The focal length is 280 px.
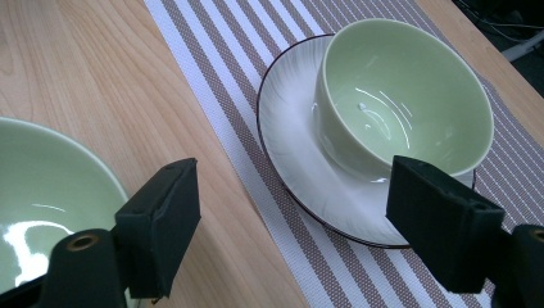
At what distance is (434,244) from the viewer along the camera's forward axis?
76mm

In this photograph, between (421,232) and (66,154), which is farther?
(66,154)

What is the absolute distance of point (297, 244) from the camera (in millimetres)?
198

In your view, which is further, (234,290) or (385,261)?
(385,261)

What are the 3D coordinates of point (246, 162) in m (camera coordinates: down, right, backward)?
(0.007, -0.019, -0.213)

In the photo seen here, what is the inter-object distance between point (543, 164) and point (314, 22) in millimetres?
281

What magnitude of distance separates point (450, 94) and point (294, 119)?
12.1cm

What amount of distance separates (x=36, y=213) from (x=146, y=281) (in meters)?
0.118

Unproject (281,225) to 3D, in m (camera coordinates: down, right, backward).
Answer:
(0.051, 0.007, -0.201)

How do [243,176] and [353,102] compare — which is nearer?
[243,176]

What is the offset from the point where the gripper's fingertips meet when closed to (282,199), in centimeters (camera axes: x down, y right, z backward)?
(2.8, 0.0, -9.6)

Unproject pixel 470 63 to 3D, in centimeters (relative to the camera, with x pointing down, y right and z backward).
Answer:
(-10.7, 23.6, -32.9)

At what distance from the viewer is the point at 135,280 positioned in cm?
6.7

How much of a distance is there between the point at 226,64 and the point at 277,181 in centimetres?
11.3

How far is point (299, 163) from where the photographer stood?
0.705ft

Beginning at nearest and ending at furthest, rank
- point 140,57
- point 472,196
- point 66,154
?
1. point 472,196
2. point 66,154
3. point 140,57

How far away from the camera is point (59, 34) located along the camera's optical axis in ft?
0.720

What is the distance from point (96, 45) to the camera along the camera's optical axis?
0.223 metres

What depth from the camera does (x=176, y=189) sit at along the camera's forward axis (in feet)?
0.254

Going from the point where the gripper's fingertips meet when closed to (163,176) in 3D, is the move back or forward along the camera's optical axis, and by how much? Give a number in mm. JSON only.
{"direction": "back", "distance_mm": 30}

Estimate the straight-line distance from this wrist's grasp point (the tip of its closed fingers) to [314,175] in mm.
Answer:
106

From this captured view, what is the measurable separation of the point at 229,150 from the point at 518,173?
0.944 ft

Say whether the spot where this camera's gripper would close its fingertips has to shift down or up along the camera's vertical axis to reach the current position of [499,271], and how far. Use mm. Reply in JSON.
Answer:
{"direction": "down", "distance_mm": 21}

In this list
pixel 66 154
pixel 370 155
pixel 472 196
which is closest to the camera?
pixel 472 196

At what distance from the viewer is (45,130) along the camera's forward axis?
107mm

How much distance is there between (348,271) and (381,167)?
0.283ft

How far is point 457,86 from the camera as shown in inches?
8.20
